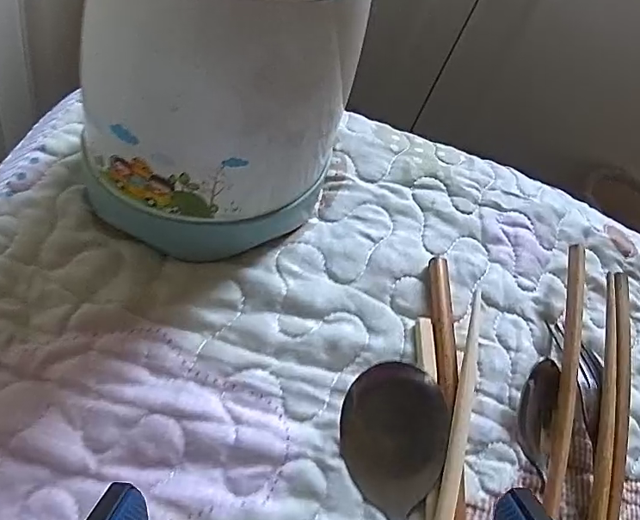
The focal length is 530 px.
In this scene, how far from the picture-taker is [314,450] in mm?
172

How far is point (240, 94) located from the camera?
0.501 ft

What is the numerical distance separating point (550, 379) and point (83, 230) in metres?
0.202

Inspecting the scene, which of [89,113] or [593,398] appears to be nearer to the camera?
[89,113]

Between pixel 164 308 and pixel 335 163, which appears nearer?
pixel 164 308

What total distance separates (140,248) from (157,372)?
0.182ft

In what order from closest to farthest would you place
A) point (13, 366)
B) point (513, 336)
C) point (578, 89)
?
point (13, 366), point (513, 336), point (578, 89)

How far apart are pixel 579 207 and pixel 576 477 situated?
0.167 metres

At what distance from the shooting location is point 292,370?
188 mm

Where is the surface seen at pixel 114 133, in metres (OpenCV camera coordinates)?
(-0.068, -0.045, 0.166)

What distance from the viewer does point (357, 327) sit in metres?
0.206

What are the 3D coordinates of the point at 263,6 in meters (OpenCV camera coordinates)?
(-0.015, -0.069, 0.132)

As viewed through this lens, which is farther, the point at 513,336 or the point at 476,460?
the point at 513,336

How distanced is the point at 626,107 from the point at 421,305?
76.5cm

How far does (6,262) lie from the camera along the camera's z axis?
0.185 m

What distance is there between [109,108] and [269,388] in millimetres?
111

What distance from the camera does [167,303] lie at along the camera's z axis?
19.3cm

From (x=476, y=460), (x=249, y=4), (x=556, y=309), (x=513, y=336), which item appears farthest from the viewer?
(x=556, y=309)

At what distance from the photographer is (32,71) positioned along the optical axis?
1.568ft

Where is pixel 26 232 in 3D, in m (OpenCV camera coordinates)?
(-0.120, -0.016, 0.195)

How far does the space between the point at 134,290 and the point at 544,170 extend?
0.879 metres

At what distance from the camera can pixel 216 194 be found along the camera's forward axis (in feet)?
0.595

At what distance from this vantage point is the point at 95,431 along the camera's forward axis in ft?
0.514
